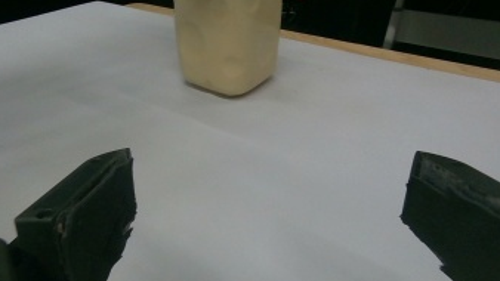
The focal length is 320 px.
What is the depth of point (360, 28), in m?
1.627
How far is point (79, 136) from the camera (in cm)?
26.3
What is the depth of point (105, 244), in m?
0.076
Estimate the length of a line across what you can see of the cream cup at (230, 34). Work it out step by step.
Real span ≈ 9.7 cm
Edge pixels: (176, 34), (278, 34)
Span in the image = 278 - 176 = 102 px
